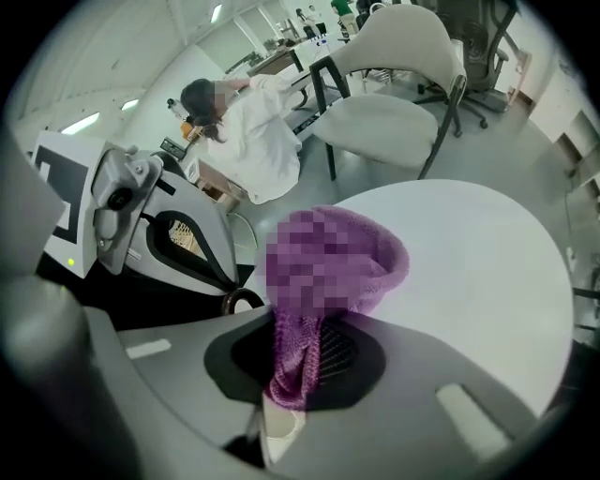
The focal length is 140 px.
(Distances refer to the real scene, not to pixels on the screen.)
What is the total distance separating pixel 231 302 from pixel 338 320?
8.8 centimetres

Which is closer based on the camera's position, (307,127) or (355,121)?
(355,121)

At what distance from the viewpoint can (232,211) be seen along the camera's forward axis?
1.30 m

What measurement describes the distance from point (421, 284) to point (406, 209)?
7.3 cm

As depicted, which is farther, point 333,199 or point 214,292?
point 333,199

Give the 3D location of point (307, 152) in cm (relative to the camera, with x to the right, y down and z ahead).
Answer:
(6.1, -68.5, 108.9)

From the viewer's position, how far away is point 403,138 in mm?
340

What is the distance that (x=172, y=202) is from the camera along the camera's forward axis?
8.6 cm

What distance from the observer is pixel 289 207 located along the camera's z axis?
1.02 metres

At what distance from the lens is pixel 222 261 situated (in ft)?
0.38

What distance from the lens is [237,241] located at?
46.72 inches

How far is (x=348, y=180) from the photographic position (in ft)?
2.86

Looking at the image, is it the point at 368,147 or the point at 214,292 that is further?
the point at 368,147

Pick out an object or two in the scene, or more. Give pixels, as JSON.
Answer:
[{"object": "cloth", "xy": [337, 262]}, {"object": "white chair", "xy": [394, 104]}]

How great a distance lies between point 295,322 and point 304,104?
1610 mm

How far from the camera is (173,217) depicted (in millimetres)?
93

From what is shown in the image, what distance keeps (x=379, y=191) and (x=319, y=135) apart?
48.4 centimetres

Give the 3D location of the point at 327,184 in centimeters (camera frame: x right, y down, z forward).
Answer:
(18.4, -34.3, 93.0)
